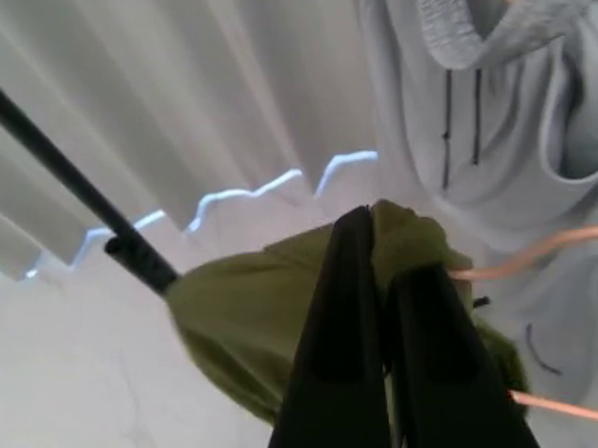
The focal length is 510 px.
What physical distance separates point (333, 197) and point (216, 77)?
48.4 centimetres

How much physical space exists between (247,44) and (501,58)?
33.32 inches

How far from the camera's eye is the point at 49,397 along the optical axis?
1.381 m

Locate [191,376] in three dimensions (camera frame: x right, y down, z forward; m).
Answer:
(-0.270, 0.391, 1.302)

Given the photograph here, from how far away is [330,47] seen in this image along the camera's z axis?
1.220 metres

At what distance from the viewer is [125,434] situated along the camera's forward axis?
4.158 ft

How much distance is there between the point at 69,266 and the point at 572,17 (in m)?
1.590

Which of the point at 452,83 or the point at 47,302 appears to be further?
the point at 47,302

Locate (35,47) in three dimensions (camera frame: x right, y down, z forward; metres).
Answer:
(-0.525, -0.353, 1.054)

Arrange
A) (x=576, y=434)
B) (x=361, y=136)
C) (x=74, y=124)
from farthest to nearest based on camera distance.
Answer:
1. (x=361, y=136)
2. (x=74, y=124)
3. (x=576, y=434)

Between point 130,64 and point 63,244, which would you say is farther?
point 63,244

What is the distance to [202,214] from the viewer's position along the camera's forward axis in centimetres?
160.0

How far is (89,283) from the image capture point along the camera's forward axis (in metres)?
1.568

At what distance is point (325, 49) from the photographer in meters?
1.219

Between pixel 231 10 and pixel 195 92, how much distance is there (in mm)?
239

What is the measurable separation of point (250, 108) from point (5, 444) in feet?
3.539

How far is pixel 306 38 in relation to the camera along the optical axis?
1.189 meters

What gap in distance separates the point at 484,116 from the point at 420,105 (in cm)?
8.2

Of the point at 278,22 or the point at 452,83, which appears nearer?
the point at 452,83

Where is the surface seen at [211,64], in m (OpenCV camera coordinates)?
(-0.199, -0.370, 1.205)

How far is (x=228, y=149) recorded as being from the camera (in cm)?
144.1

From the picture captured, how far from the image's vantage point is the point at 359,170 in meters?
1.527

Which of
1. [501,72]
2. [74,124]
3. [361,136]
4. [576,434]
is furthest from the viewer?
[361,136]
